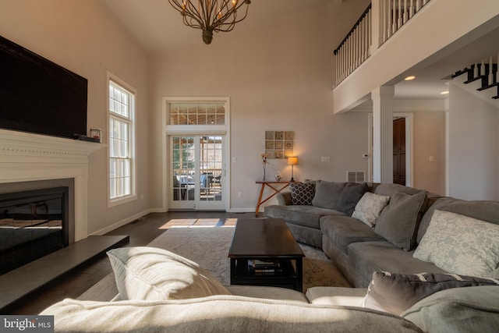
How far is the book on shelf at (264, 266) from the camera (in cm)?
192.1
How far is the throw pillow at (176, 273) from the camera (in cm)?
70.1
